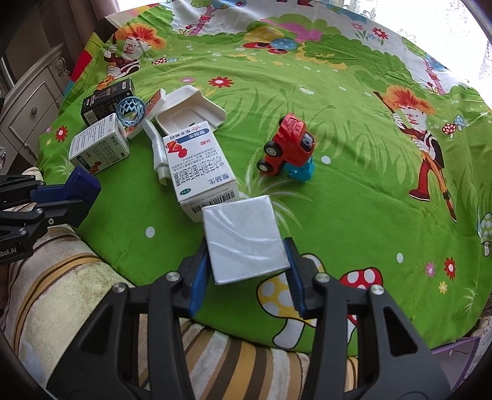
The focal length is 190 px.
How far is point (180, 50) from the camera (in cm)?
31.6
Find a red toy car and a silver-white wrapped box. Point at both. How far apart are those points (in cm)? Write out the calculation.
Red toy car: pixel (287, 146), depth ~ 12.8 cm
Silver-white wrapped box: pixel (244, 238), depth ~ 9.7 cm
Difference in the image plane ~ 6.3 cm
Depth difference = 12.8 - 9.7 = 3.1 cm
Total distance = sqrt(difference in the image plane**2 + depth difference**2) = sqrt(6.3**2 + 3.1**2) = 7.0 cm
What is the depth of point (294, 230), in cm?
14.4
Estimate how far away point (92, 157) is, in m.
0.149
